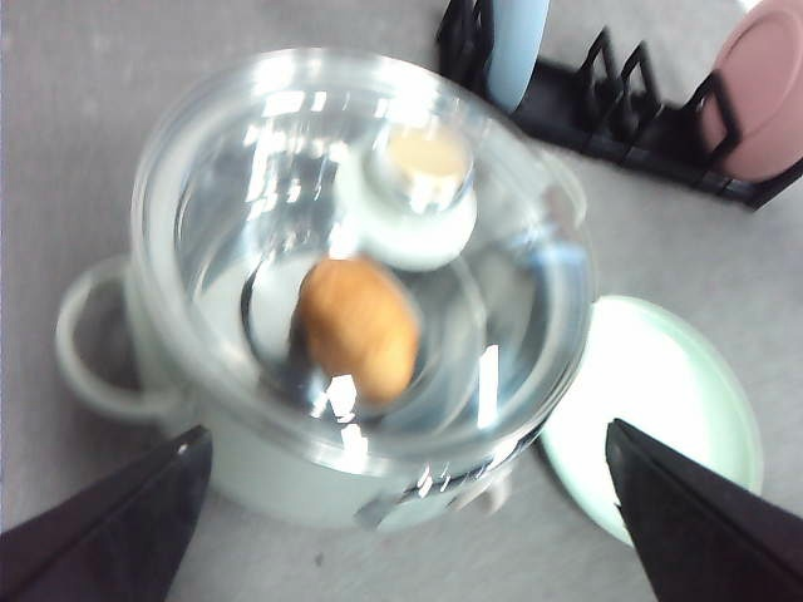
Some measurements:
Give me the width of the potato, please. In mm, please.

79

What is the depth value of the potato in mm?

311

